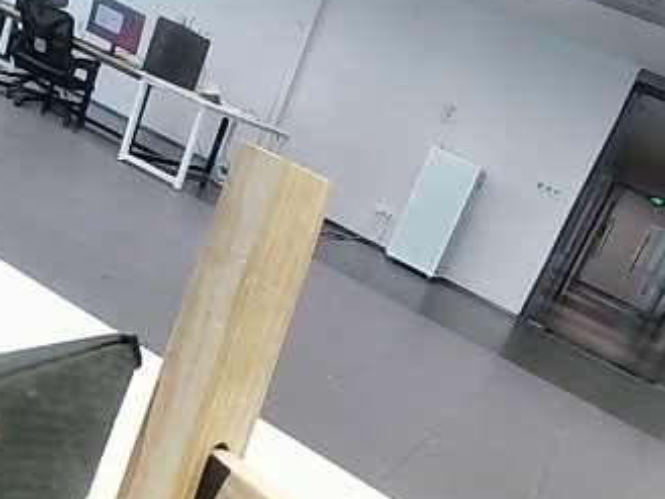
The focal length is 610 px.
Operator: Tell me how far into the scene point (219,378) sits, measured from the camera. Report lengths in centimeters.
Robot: 18.5
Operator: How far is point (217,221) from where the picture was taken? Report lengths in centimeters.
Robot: 19.0
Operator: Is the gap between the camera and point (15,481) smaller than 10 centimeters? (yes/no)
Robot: Yes.
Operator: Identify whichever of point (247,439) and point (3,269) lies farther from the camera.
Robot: point (3,269)
